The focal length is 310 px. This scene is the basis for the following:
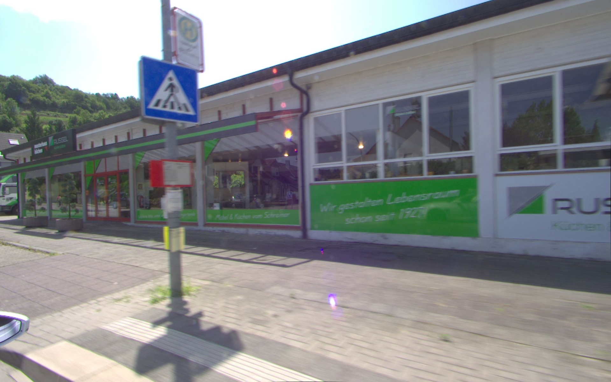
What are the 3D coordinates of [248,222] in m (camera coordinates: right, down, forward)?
(-1.88, 0.79, 10.18)

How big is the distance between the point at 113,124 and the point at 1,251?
262 inches

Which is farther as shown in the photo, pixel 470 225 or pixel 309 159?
pixel 309 159

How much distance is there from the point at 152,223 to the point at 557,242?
42.9ft

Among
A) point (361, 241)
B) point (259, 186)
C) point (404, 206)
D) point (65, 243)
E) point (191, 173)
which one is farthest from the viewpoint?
point (259, 186)

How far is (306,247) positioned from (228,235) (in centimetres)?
333

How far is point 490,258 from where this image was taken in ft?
20.0

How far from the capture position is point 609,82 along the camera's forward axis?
3.05m

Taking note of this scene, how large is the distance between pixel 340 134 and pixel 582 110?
7717 millimetres

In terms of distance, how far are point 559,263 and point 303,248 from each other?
499 cm

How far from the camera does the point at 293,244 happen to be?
804cm

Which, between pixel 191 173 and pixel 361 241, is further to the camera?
pixel 191 173

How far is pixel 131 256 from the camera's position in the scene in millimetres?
6775

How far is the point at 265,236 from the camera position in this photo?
954 centimetres

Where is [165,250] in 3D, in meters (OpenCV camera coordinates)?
(-3.34, 1.23, 7.47)

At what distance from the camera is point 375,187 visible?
778 centimetres

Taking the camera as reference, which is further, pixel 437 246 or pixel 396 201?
pixel 396 201

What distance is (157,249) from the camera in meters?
7.70

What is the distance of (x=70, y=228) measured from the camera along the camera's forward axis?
11892mm

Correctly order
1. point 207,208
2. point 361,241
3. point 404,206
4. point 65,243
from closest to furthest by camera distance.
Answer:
point 404,206 < point 361,241 < point 65,243 < point 207,208

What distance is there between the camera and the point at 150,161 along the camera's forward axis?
43.1 ft

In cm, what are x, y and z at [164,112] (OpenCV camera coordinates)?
(-181, -105, 401)

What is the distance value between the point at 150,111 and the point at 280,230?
5.91 m
